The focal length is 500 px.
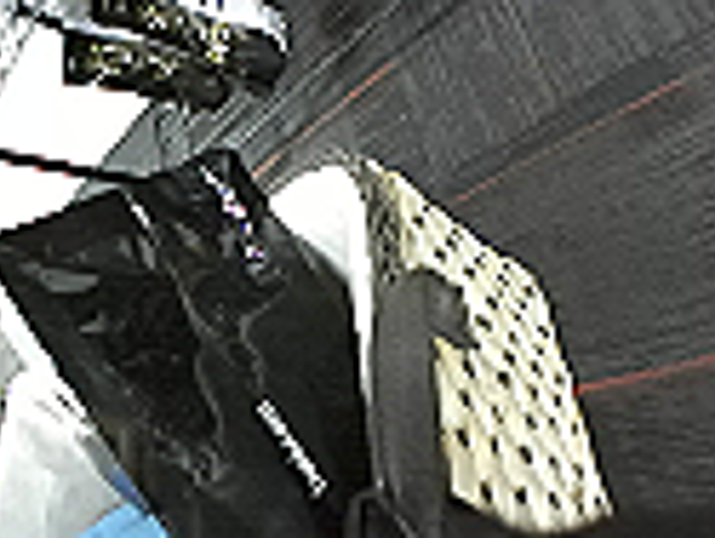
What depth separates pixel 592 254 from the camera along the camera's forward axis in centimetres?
70.2

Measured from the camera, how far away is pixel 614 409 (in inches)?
26.39

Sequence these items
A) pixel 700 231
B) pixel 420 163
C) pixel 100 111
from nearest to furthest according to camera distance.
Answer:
1. pixel 700 231
2. pixel 420 163
3. pixel 100 111

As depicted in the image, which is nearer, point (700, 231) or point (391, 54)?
point (700, 231)

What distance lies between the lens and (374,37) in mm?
961

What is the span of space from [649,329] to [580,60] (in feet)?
1.249

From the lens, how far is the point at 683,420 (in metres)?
0.625

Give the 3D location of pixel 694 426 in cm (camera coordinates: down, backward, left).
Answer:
(18.7, -61.7, -40.0)

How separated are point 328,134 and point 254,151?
0.244 meters

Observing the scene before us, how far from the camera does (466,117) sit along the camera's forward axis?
0.834m

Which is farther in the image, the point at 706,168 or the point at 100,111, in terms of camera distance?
the point at 100,111

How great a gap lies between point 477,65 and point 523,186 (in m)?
0.219

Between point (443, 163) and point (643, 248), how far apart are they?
0.331 meters

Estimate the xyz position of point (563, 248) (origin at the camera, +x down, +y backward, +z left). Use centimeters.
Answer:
(-2.8, -72.6, -28.9)

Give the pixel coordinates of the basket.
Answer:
(500, 403)

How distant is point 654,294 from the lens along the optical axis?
0.653m

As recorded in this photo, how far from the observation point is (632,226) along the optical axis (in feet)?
2.210

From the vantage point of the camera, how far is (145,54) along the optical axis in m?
0.796
